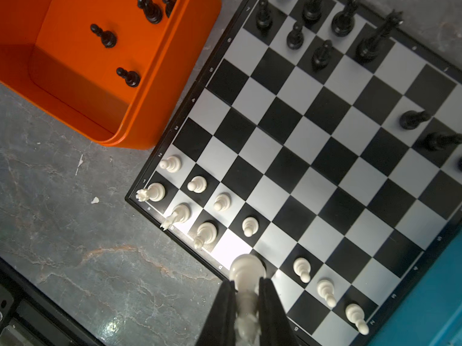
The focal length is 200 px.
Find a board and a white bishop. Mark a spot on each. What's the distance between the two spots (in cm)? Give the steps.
Board: pixel (323, 168), depth ≈ 19.4 cm
White bishop: pixel (206, 232), depth ≈ 19.8 cm
Offset across the image ≈ 12.6 cm
Depth offset = 19.8 − 19.4 = 0.4 cm
Straight-line distance = √(offset across the image² + depth offset²) = √(12.6² + 0.4²) = 12.6 cm
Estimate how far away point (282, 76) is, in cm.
19.6
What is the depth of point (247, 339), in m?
0.076
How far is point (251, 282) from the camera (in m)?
0.100
